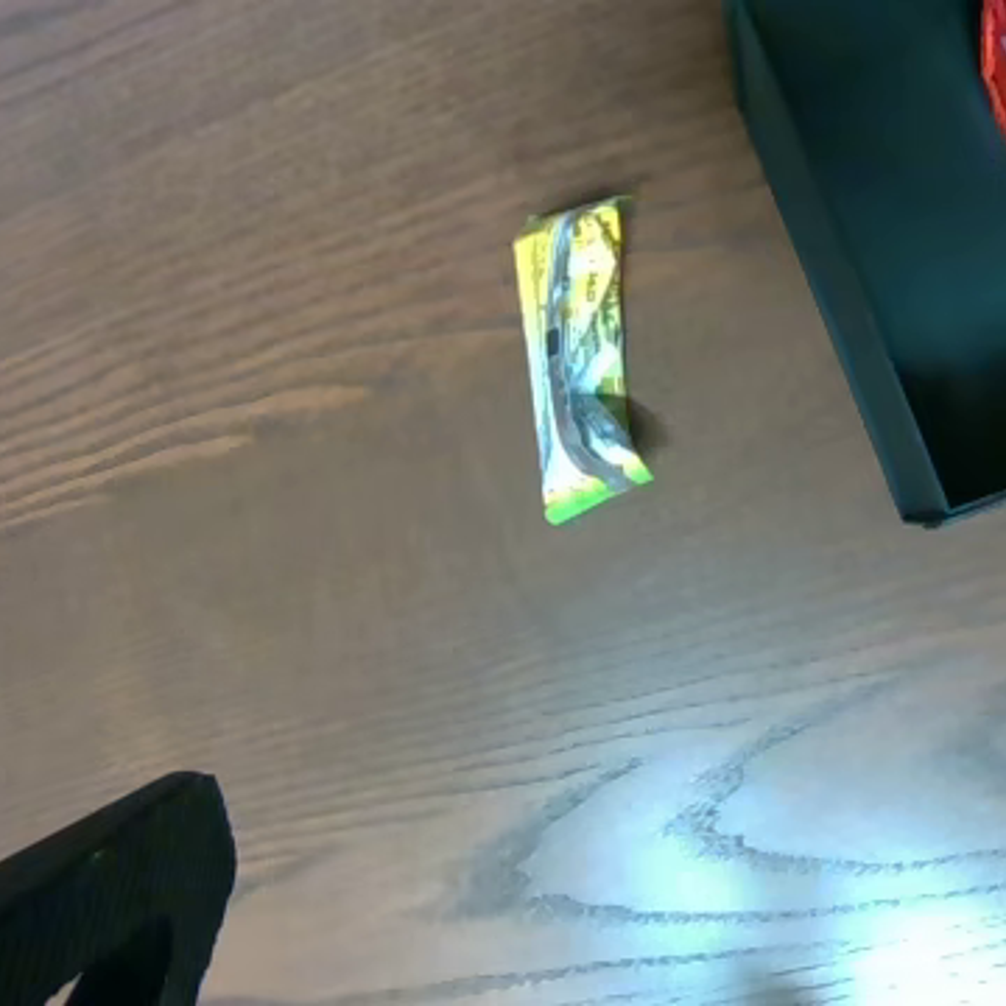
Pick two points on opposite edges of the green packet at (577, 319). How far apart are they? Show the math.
True size ~ 11.3 cm
Endpoints: (565, 213), (599, 504)
Apparent size = sqrt((599 - 565)**2 + (504 - 213)**2) = 293 px
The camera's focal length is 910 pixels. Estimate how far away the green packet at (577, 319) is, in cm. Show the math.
Depth = focal length * true size / apparent size = 910 * 11.3 / 293 = 35.1 cm
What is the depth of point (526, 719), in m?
0.38
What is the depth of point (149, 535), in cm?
40.9
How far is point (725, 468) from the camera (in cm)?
36.4
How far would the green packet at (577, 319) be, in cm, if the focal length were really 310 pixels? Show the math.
Depth = focal length * true size / apparent size = 310 * 11.3 / 293 = 12.0 cm
